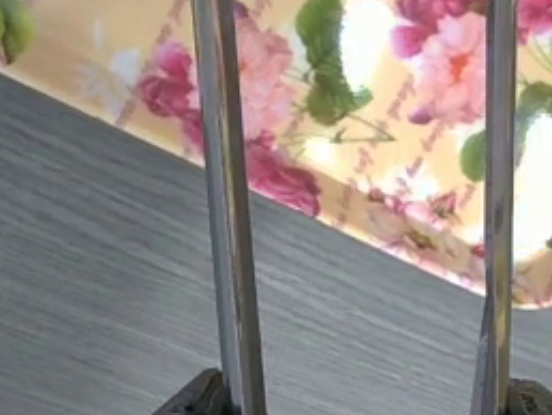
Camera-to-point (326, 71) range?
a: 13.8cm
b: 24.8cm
b
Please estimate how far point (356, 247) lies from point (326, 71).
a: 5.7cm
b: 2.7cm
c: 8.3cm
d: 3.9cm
a
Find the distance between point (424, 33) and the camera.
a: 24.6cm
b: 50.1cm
a
